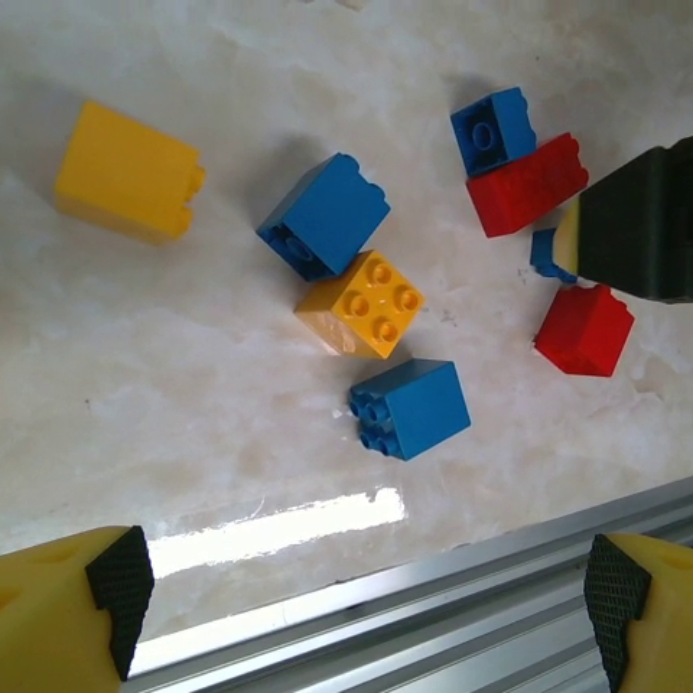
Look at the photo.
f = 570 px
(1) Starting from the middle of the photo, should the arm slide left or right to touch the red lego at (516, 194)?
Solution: right
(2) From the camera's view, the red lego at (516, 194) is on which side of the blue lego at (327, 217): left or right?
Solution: right
